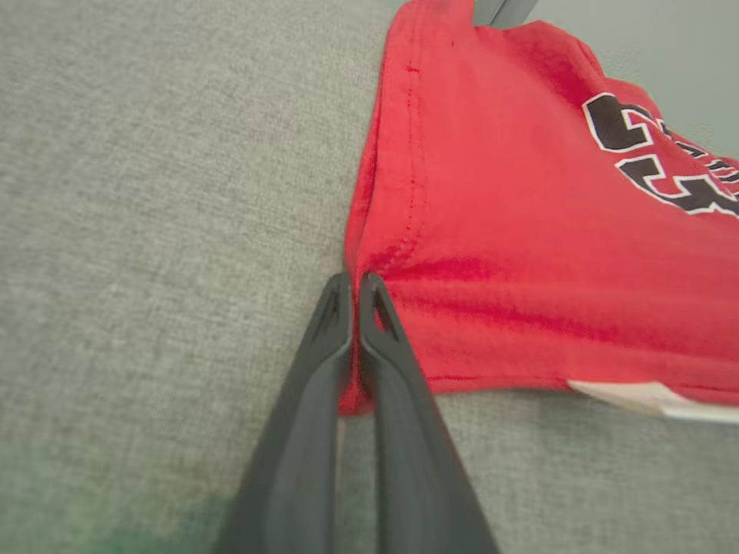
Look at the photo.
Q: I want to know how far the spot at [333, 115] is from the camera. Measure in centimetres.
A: 13.6 centimetres or so.
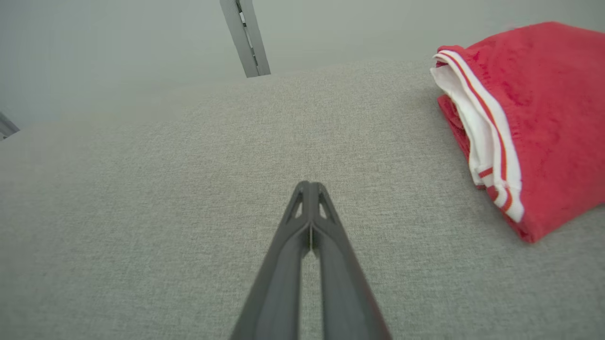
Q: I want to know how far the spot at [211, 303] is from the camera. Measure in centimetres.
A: 14.0 centimetres or so.
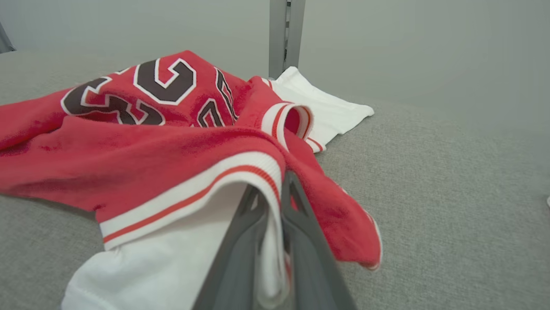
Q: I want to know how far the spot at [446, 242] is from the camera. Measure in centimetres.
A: 17.7 centimetres or so.
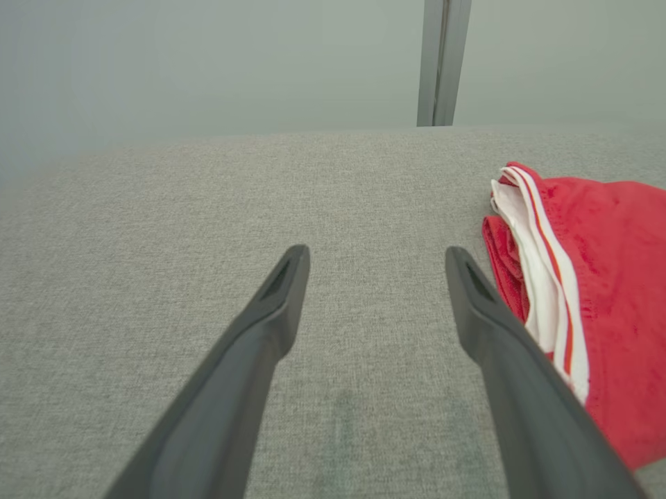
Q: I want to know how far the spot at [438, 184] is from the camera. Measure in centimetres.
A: 26.1 centimetres or so.
